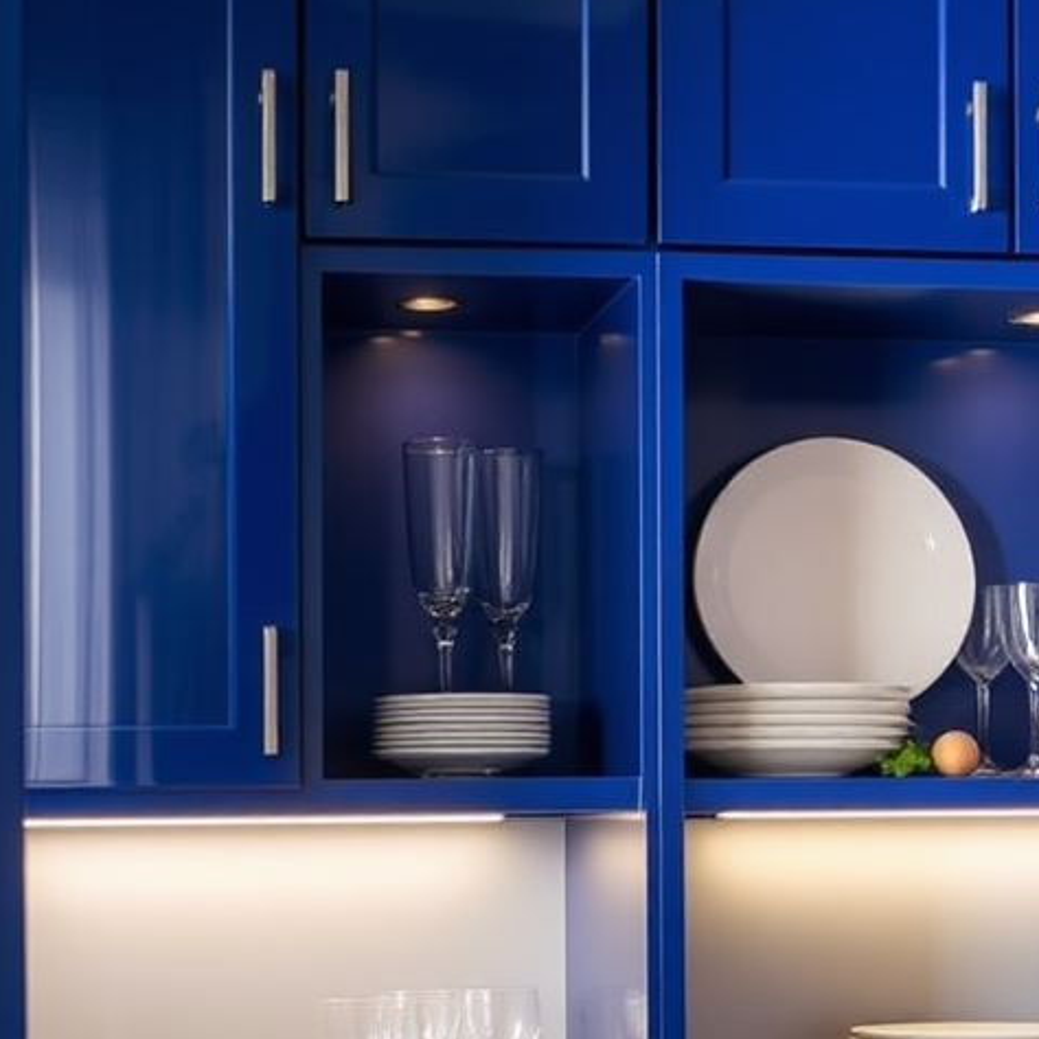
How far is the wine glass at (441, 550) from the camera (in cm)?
352.5
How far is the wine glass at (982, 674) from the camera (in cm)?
375.6
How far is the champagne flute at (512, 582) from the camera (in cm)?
354.9
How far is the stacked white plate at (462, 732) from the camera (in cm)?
348.2
